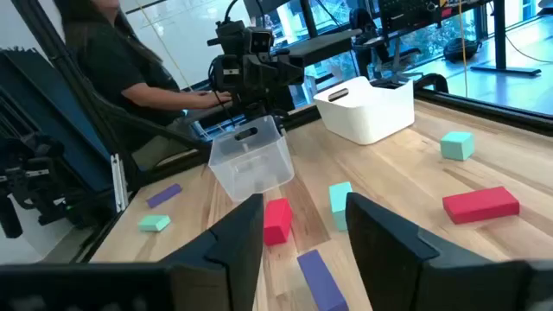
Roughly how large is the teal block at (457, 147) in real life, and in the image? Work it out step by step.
Real size ≈ 3.8 cm
Edges: (457, 132), (457, 159)
Size in the image = 159 - 132 = 27 px
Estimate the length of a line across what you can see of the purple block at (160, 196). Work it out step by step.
Real size ≈ 7.3 cm
Edges: (149, 204), (179, 186)
Size in the image = √((179 - 149)² + (204 - 186)²) = 35 px
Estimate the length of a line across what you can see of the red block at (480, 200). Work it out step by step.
Real size ≈ 3.2 cm
Edges: (479, 190), (483, 219)
Size in the image = √((483 - 479)² + (219 - 190)²) = 29 px
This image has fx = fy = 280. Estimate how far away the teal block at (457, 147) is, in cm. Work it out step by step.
Distance from the camera = focal length · real size / size in the image = 280 · 3.8 / 27 = 39.4 cm
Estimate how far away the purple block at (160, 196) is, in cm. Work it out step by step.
Distance from the camera = focal length · real size / size in the image = 280 · 7.3 / 35 = 58.4 cm
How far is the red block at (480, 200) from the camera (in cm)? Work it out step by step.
Distance from the camera = focal length · real size / size in the image = 280 · 3.2 / 29 = 30.9 cm
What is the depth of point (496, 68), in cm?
284.5
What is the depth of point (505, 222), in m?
0.28
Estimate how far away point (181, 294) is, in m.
0.04
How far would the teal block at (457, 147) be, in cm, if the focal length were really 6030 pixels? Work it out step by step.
Distance from the camera = focal length · real size / size in the image = 6030 · 3.8 / 27 = 848.7 cm
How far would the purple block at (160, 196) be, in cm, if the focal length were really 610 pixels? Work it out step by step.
Distance from the camera = focal length · real size / size in the image = 610 · 7.3 / 35 = 127.2 cm
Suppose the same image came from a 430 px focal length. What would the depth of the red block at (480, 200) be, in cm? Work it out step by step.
Distance from the camera = focal length · real size / size in the image = 430 · 3.2 / 29 = 47.4 cm
